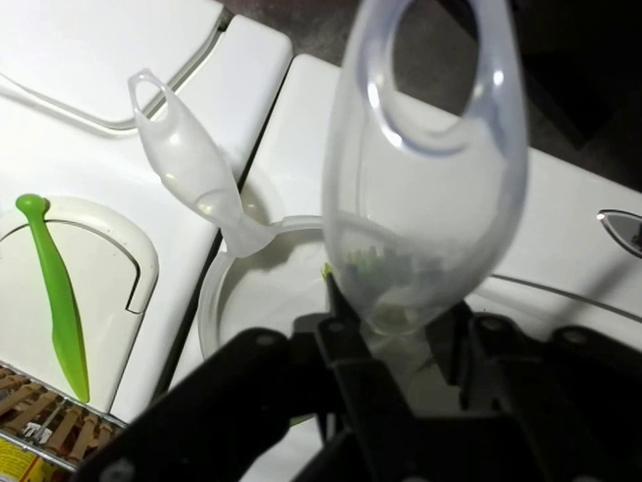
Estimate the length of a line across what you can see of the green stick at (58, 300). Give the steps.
Physical size: about 17.5 cm
Edge pixels: (30, 193), (85, 402)
Size in the image = sqrt((85 - 30)^2 + (402 - 193)^2) = 216 px
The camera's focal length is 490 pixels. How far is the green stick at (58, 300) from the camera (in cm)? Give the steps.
Distance from the camera = focal length * physical size / size in the image = 490 * 17.5 / 216 = 39.7 cm
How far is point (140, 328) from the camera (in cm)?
39.6
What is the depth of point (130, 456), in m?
0.084
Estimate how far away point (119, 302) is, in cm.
37.8
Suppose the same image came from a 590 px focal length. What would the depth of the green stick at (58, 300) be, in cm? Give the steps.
Distance from the camera = focal length * physical size / size in the image = 590 * 17.5 / 216 = 47.8 cm
